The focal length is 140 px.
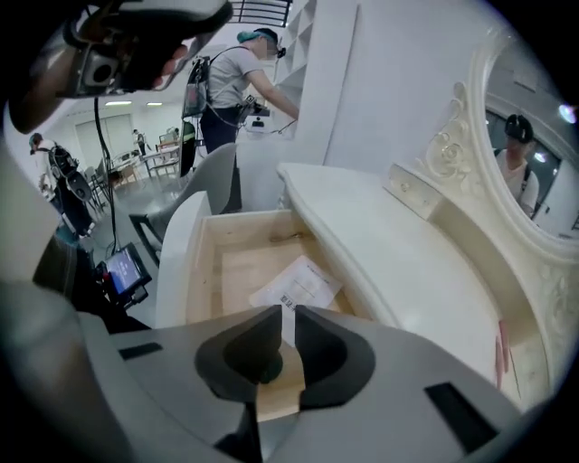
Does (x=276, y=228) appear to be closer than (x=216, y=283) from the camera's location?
No

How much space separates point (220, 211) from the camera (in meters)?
0.551

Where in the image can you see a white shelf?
(305, 52)

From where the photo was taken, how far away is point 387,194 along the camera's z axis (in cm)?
32.2

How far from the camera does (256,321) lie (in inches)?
3.02

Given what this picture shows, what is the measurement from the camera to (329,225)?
179 millimetres

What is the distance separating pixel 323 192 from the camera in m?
0.255

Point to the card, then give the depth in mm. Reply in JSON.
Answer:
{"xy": [298, 284], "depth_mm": 256}

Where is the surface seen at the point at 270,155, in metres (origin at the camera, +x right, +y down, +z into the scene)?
(-0.103, -0.532, 0.783)

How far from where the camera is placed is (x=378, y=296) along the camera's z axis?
114 mm

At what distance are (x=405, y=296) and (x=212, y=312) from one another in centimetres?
27.6

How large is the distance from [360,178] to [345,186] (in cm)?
14.3

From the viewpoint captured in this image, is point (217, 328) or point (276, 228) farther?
point (276, 228)

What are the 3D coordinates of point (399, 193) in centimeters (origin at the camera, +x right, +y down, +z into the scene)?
(30.5, -12.2, 29.9)

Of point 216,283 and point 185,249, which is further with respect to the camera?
point 216,283

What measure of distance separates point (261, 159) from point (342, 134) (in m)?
0.525

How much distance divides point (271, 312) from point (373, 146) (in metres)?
0.760

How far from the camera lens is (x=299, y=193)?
237mm

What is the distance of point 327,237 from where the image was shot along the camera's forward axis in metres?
0.171
